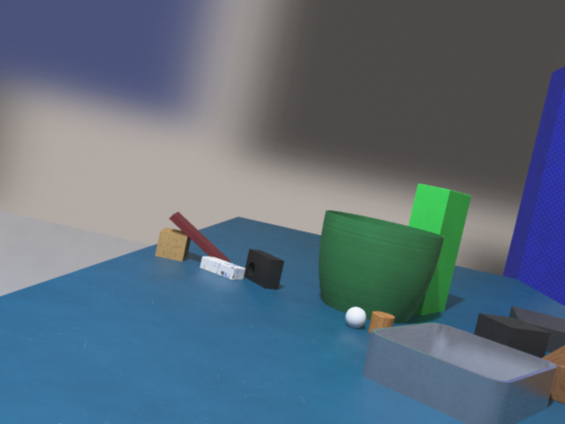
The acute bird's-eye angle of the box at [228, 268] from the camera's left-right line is 38 deg.
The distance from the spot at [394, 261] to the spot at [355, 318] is 0.100 m.
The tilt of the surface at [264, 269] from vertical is 1 deg.
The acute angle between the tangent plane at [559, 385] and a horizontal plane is 90 deg.
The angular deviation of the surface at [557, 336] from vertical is 0 deg.
